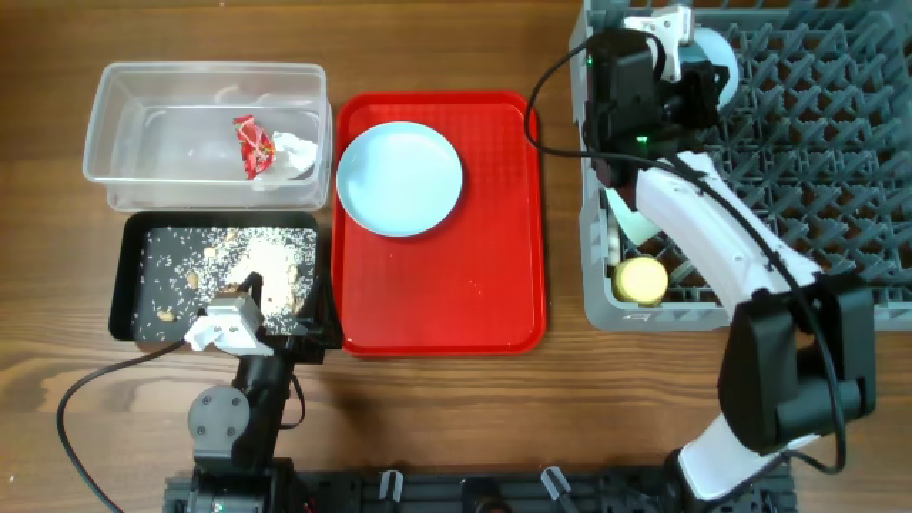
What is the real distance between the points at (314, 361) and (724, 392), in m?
0.42
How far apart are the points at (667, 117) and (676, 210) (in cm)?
17.5
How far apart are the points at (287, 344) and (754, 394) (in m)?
0.44
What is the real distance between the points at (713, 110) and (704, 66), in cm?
4.7
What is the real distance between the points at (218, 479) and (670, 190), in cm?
51.0
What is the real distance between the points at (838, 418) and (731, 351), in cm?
8.9
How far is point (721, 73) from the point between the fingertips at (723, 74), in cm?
1.1
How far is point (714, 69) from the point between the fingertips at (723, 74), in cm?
2.7
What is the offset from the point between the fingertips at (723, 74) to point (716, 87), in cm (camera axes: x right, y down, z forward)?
-1.5, 1.9, -1.6
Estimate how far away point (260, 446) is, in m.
0.65
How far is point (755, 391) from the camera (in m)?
0.45
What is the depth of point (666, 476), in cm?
71.3
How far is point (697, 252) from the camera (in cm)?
53.6
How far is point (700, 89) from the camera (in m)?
0.68
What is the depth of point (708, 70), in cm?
68.4
